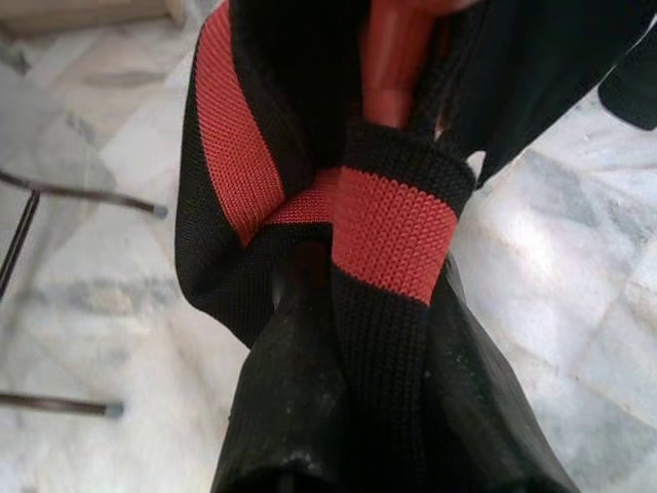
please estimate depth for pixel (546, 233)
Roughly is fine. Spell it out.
twenty-eight inches
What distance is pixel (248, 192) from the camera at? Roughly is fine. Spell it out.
four inches
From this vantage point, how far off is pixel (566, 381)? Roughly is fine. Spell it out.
twenty-five inches
